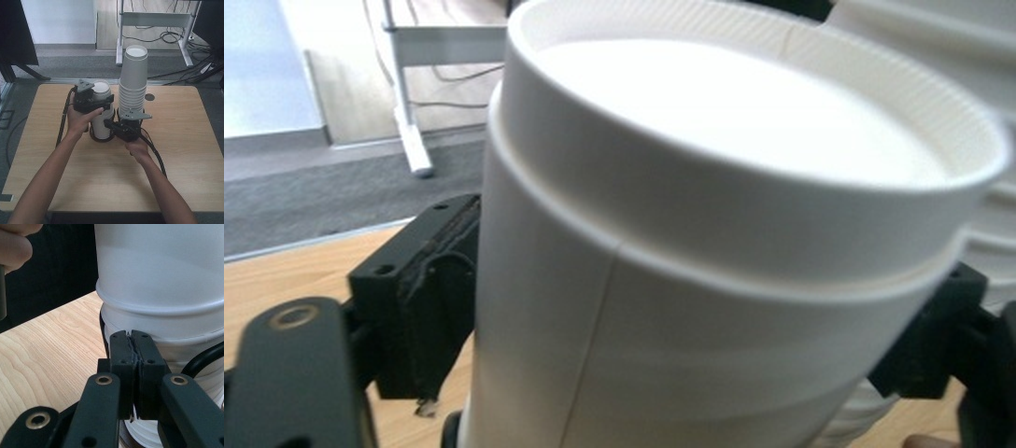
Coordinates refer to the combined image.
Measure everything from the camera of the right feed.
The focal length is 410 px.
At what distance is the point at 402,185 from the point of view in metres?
1.408

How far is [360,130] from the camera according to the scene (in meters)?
1.617

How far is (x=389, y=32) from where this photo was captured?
1410 millimetres

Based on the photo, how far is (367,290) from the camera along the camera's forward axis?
0.066 metres

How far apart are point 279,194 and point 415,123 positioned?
21.39 inches

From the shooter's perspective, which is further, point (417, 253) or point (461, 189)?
point (461, 189)

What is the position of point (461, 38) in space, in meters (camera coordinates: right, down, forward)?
(-0.619, -0.731, 1.582)

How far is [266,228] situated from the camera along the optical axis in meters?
1.159

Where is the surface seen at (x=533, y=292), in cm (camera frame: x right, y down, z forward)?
(-1.2, 1.0, 5.7)

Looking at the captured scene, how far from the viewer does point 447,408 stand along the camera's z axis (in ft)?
0.847

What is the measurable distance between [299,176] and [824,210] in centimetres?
171.8

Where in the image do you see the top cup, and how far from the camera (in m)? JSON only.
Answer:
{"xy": [710, 245], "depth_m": 0.046}

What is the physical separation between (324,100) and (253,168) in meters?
0.530

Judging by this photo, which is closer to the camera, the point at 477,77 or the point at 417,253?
the point at 417,253

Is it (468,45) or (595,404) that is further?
(468,45)

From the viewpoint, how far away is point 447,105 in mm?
1884

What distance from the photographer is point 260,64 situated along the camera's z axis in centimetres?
124.9
